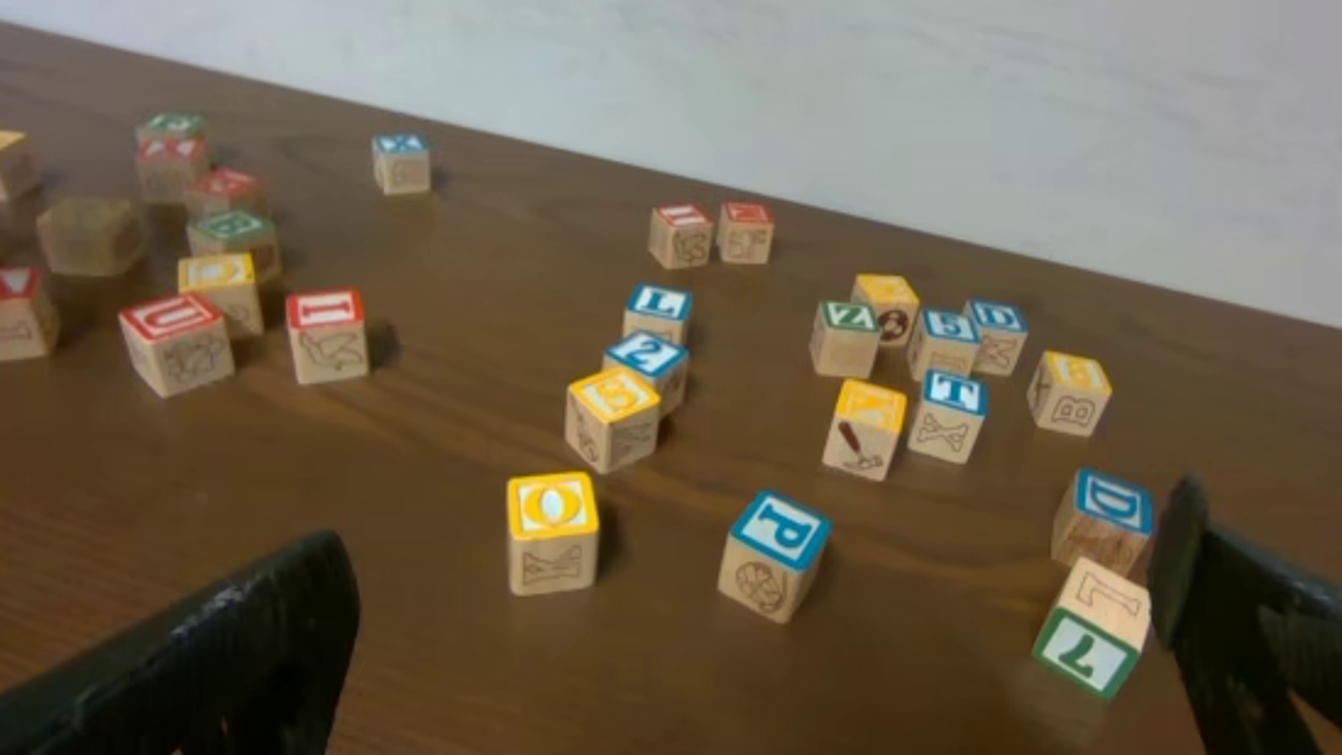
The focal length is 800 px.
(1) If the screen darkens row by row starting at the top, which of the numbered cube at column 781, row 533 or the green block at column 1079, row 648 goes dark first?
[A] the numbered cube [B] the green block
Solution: A
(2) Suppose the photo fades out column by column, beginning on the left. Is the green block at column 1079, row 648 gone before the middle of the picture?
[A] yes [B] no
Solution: B
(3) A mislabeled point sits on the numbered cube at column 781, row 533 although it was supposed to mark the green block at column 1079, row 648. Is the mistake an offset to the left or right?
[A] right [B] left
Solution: B
